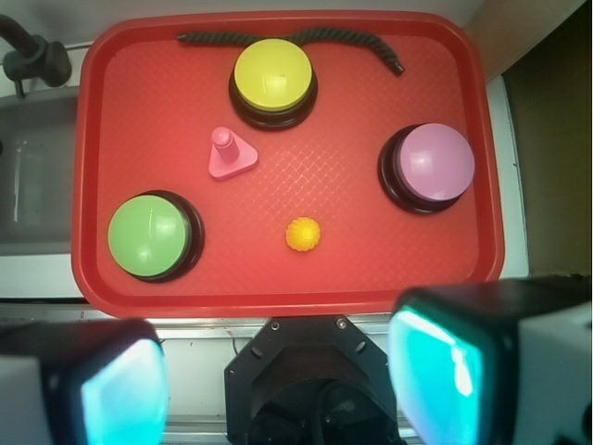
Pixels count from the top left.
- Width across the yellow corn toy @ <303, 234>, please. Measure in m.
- ~0.032 meters
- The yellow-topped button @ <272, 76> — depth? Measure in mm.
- ~276 millimeters
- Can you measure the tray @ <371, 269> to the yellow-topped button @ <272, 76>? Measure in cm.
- ~20.5 centimeters
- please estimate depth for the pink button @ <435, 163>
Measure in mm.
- ~268 millimeters
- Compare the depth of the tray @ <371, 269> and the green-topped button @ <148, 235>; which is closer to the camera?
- The green-topped button
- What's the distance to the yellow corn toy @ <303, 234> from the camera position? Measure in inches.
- ~10.9 inches
